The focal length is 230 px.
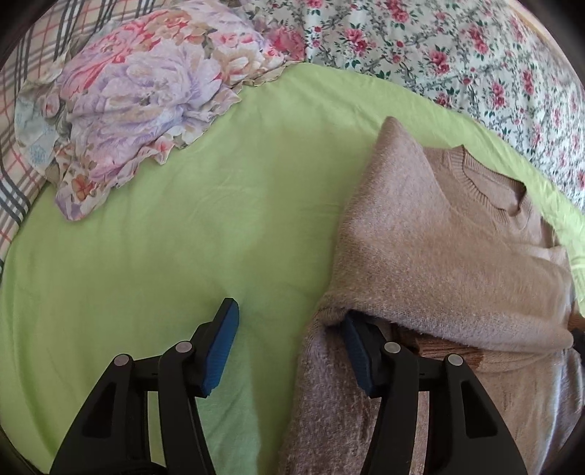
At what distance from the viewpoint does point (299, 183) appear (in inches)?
7.99

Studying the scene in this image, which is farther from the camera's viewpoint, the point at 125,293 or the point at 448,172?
the point at 448,172

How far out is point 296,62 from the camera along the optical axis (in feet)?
1.022

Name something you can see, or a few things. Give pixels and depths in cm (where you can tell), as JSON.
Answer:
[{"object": "beige fuzzy sweater", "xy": [439, 241]}, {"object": "crumpled floral cloth", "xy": [139, 99], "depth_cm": 17.4}, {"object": "lime green sheet", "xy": [183, 238], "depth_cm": 17.0}]

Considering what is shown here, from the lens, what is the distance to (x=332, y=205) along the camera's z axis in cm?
19.3

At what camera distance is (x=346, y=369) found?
99mm

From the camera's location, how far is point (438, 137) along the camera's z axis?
253 millimetres

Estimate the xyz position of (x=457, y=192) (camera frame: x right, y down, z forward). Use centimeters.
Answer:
(19.1, -5.9, 19.7)

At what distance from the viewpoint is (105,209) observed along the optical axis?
0.167m

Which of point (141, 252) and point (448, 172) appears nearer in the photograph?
point (141, 252)

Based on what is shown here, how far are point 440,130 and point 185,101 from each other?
0.375m

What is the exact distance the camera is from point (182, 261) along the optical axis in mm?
159

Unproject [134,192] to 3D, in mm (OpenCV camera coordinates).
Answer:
(-155, -51, 183)

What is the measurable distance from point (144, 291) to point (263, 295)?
9.2 cm

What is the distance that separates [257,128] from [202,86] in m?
0.116

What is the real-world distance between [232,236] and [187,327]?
7.9 centimetres

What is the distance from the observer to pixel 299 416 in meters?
0.087

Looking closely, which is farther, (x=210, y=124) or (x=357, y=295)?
(x=210, y=124)
